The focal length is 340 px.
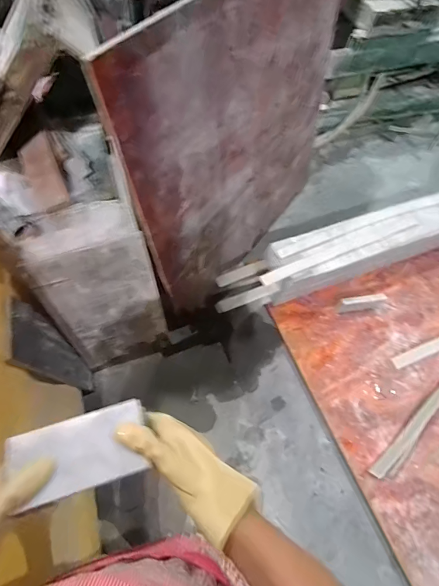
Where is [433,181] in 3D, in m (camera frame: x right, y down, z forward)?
(1.300, -0.692, 2.098)

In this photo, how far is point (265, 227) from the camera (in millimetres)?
1557

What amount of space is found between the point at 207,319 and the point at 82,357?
476 millimetres

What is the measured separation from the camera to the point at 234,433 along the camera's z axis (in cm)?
123.3

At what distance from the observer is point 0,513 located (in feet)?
1.146

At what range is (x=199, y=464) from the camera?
395 mm

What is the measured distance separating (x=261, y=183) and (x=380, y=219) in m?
0.445

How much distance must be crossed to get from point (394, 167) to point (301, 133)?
3.232 feet

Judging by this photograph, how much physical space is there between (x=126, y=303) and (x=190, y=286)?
0.932 feet

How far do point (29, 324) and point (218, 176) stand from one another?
2.177 feet

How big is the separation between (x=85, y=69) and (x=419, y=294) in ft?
4.382

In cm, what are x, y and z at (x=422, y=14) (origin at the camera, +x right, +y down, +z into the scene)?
(83.9, -115.4, 136.7)

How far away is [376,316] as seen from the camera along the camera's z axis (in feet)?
4.100

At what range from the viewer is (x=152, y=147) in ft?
2.339

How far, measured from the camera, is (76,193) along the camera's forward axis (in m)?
0.721

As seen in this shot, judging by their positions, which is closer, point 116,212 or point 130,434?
point 130,434

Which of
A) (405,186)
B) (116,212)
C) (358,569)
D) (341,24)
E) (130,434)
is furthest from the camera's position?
(405,186)

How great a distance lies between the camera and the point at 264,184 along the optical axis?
4.296ft

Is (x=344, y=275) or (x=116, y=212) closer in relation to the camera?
(x=116, y=212)

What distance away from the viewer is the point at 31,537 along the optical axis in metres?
0.670

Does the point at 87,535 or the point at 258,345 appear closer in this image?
the point at 87,535

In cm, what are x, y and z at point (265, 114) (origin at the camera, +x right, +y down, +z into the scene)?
(14.4, -56.5, 103.1)

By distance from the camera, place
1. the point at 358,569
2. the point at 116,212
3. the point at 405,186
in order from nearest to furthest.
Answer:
the point at 116,212 → the point at 358,569 → the point at 405,186
